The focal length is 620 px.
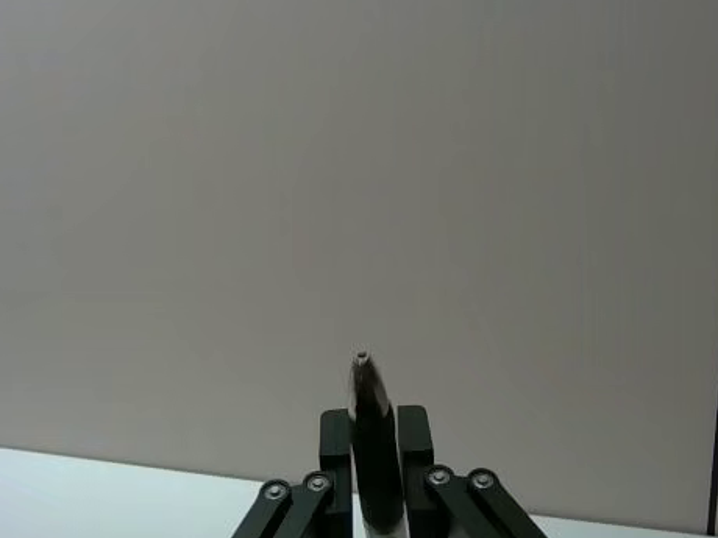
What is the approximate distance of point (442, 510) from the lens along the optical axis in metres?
0.143

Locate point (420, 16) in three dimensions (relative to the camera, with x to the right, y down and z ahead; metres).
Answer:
(0.034, -0.139, 0.331)

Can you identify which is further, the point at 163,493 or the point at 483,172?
the point at 163,493

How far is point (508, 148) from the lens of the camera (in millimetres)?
345

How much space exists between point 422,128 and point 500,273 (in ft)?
0.328

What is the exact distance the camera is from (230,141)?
1.302ft

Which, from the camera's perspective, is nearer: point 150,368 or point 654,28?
point 654,28

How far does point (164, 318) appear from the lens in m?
0.472

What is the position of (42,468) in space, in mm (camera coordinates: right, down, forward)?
(-282, 178, 552)

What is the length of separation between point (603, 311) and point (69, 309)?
403 mm

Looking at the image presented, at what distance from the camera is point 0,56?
0.425 meters

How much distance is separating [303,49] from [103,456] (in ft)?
1.330

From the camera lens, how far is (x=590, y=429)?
398 mm

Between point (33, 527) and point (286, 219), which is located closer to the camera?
point (286, 219)

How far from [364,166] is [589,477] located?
0.254 meters

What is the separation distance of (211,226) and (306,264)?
0.240ft

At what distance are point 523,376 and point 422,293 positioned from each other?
0.084m

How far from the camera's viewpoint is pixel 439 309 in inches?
15.66

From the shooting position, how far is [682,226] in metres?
0.333

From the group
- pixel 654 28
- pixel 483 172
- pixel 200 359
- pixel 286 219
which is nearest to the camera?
pixel 654 28

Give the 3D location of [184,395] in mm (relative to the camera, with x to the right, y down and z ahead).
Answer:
(-139, 101, 496)

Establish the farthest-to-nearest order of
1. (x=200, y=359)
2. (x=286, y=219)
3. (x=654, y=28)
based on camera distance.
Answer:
1. (x=200, y=359)
2. (x=286, y=219)
3. (x=654, y=28)

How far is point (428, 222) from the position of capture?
0.377 m
